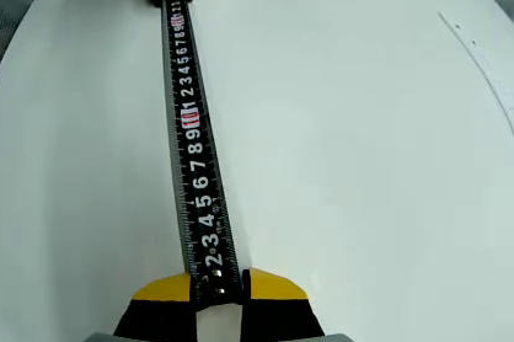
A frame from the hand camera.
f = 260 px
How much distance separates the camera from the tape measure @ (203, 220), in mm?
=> 119 mm
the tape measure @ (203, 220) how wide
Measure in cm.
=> 2.4 cm
